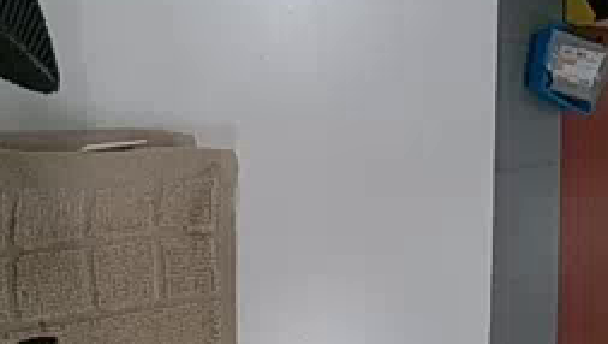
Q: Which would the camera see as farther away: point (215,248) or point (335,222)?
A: point (335,222)
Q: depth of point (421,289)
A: 13.2 inches
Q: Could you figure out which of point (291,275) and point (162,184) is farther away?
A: point (291,275)
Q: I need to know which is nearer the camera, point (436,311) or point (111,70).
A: point (111,70)
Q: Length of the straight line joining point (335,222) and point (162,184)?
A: 4.1 inches
